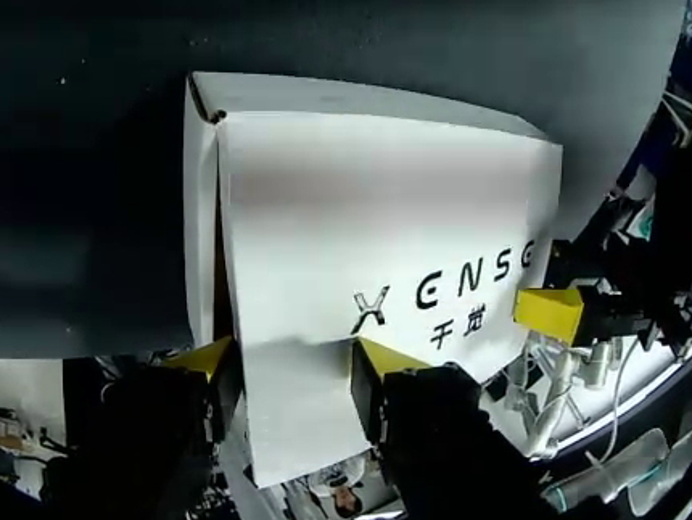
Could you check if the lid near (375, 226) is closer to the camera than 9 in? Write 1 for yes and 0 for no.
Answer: 1
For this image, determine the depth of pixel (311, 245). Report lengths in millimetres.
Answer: Close to 92 mm.
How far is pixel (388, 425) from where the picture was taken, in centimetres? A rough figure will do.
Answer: Roughly 8 cm.
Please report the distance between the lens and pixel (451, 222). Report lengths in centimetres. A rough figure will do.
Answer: 13 cm or so.
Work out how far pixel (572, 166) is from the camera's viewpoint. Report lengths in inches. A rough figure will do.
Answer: It's 12 in away.
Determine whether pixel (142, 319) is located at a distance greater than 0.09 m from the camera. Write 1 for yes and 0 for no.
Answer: 1
